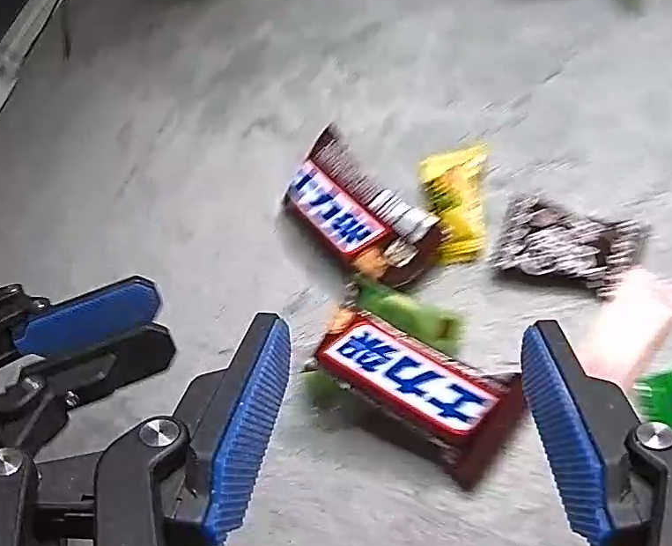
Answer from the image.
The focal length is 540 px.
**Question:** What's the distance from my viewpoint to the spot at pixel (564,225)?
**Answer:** Looks like 17.8 centimeters.

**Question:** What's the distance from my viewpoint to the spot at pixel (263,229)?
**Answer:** Looks like 26.3 centimeters.

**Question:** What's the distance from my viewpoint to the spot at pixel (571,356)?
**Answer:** Looks like 10.3 centimeters.

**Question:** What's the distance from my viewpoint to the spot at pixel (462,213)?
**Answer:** Looks like 20.1 centimeters.

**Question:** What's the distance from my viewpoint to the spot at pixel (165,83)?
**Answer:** Looks like 36.5 centimeters.

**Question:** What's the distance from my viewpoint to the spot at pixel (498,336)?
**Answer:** Looks like 18.7 centimeters.

